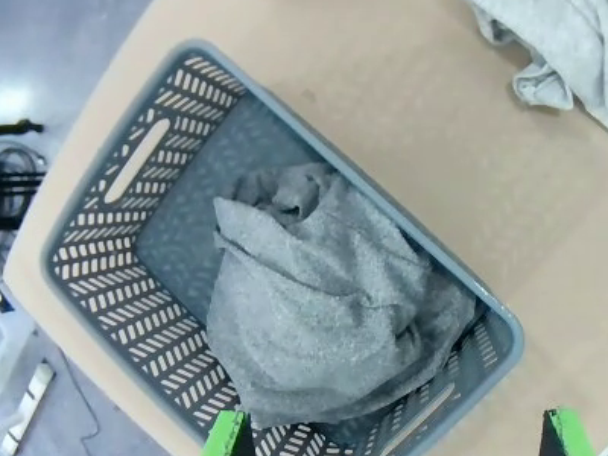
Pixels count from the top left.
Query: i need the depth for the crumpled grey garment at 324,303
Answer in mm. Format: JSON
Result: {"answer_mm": 386}
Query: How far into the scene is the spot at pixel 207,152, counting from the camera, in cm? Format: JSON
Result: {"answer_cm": 48.6}
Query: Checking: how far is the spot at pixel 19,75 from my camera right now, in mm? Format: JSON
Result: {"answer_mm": 1597}
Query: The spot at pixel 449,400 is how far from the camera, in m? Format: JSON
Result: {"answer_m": 0.352}
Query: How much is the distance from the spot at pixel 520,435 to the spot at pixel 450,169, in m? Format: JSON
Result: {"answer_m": 0.244}
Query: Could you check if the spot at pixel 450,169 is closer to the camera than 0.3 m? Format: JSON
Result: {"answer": false}
